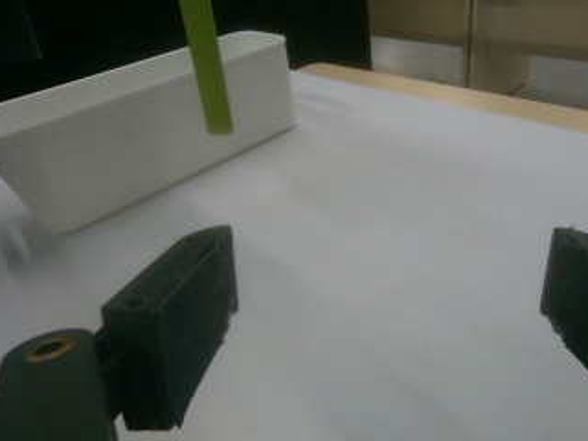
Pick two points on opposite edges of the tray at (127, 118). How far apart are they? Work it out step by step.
Real span ≈ 25.8 cm
Opposite edges: (3, 177), (291, 89)
Apparent span = √((291 - 3)² + (177 - 89)²) = 301 px
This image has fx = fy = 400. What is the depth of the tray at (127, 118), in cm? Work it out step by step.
Depth = focal length · real span / apparent span = 400 · 25.8 / 301 = 34.3 cm
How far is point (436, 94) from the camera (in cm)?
54.3
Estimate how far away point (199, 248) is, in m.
0.084
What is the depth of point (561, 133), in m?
0.379
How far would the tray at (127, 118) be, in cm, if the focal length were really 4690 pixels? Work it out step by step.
Depth = focal length · real span / apparent span = 4690 · 25.8 / 301 = 402.0 cm
